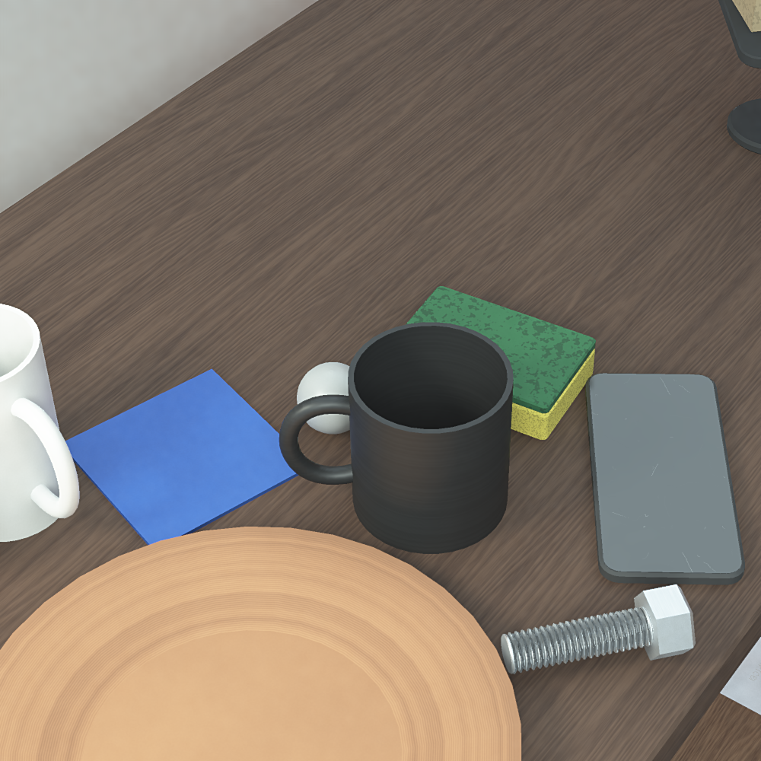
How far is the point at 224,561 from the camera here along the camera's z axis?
0.84 meters

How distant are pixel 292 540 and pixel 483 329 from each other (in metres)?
0.18

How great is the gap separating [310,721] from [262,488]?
0.513 feet

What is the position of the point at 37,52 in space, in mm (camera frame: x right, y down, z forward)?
(-255, -244, 1238)

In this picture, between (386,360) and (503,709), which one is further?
(386,360)

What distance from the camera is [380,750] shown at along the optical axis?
76.8 cm

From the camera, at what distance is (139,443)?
92.3 cm

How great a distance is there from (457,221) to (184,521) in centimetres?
30.4

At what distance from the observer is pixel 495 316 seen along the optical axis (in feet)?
3.15

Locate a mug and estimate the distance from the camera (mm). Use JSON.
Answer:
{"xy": [27, 435], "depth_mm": 836}

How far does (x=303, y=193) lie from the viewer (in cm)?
109.7

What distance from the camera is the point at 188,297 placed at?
102.0 centimetres

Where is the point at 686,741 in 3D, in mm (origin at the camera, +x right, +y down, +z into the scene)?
(316, 373, 1722)

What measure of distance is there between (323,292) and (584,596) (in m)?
0.28

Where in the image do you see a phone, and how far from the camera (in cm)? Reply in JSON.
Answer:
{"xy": [661, 480], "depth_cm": 88.7}

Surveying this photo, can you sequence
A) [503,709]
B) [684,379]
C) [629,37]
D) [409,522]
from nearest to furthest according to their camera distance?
[503,709] < [409,522] < [684,379] < [629,37]

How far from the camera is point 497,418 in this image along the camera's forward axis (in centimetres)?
81.8

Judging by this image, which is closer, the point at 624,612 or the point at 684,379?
the point at 624,612

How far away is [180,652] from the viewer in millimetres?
813
